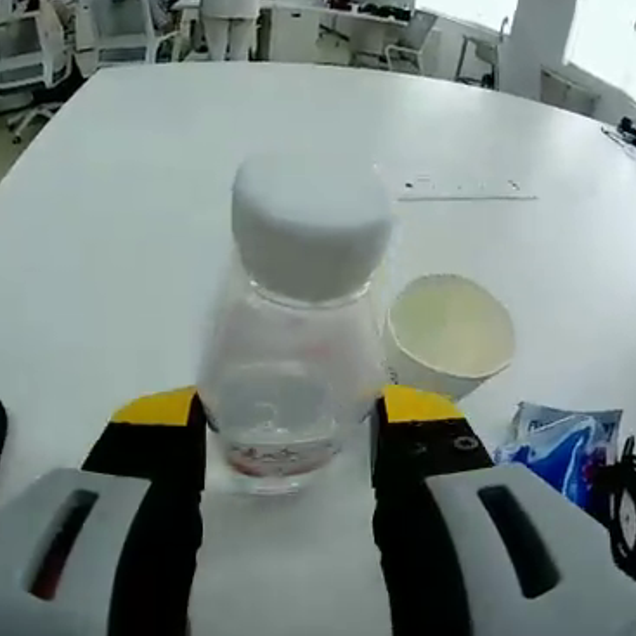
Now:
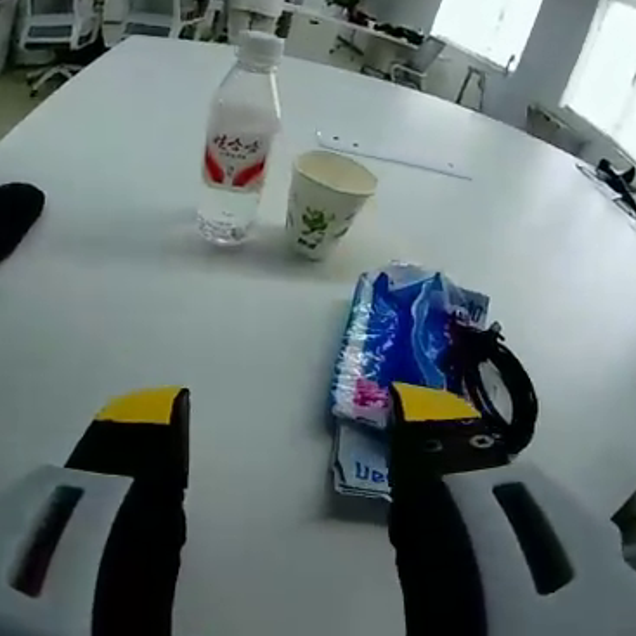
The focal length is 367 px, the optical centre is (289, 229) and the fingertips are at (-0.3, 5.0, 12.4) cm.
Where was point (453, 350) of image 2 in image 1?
[592, 495]
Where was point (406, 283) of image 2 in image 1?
[550, 447]
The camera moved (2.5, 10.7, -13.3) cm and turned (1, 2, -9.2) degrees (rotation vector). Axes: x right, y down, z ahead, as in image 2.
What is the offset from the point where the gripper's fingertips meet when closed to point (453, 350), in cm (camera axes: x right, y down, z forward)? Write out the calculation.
Same point in image 1: (592, 495)
Lens distortion: too large to triangulate
Depth by eye ≈ 25.3 cm
Right of the camera ≈ 12.7 cm
Down from the camera ≈ 9.5 cm
Offset = (right, down, depth) − fingertips = (12.7, 9.5, 25.3) − (-0.3, 5.0, 12.4) = (13.0, 4.5, 12.9) cm
Would closing now pinch that exact spot? no
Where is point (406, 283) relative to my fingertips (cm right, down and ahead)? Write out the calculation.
Same point in image 1: (550, 447)
Lens distortion: too large to triangulate
Depth by eye ≈ 27.8 cm
Right of the camera ≈ 9.3 cm
Down from the camera ≈ 4.3 cm
Offset = (right, down, depth) − fingertips = (9.3, 4.3, 27.8) − (-0.3, 5.0, 12.4) = (9.6, -0.7, 15.4) cm
Would closing now pinch that exact spot? no
